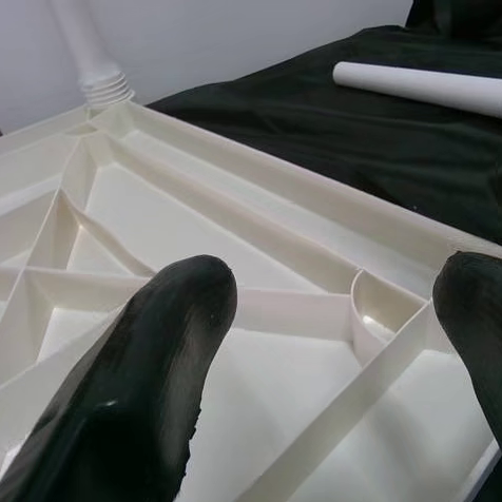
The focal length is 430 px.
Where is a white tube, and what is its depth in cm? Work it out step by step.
Pixel: (483, 95)
Edge pixels: (429, 102), (432, 71)
Apparent span = √((432 - 429)² + (102 - 71)²) = 31 px
Physical span ≈ 3.0 cm
Depth = focal length × physical span / apparent span = 430 × 3.0 / 31 = 41.6 cm
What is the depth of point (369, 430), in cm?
17.8
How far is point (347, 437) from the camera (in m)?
0.177
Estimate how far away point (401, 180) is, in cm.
34.2
